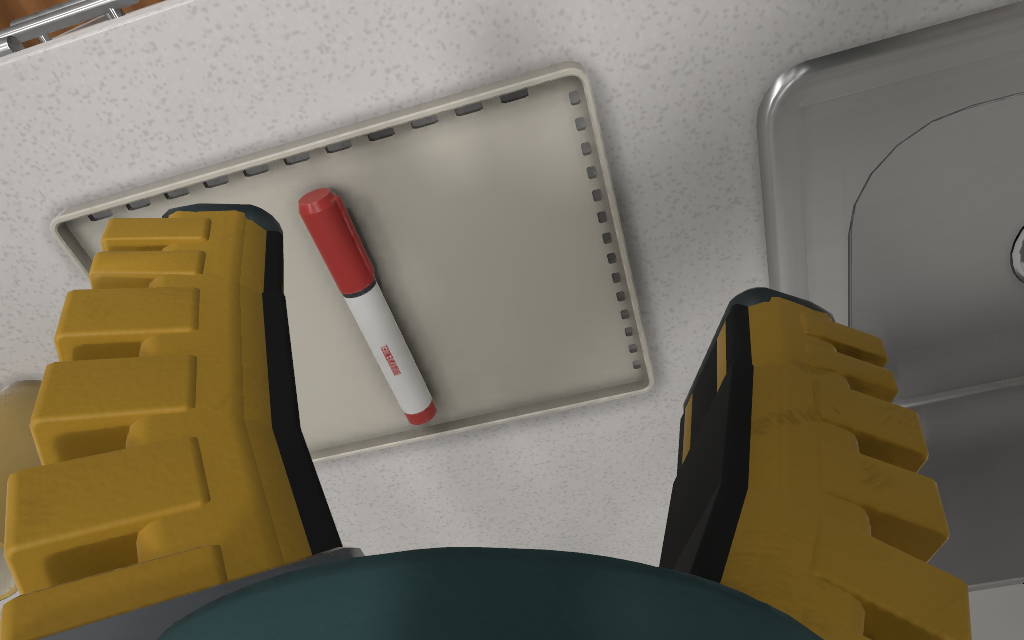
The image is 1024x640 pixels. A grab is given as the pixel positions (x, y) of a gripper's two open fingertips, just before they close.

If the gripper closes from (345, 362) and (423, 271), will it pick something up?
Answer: Yes

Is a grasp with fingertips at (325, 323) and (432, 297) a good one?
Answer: Yes

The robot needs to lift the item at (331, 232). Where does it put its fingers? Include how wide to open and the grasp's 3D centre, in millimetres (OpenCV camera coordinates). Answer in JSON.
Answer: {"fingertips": [[342, 318], [413, 300]], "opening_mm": 38, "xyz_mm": [-67, -5, 342]}

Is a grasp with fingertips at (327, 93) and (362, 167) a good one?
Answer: Yes

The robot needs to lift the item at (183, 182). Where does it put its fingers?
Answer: [[363, 83], [387, 160]]

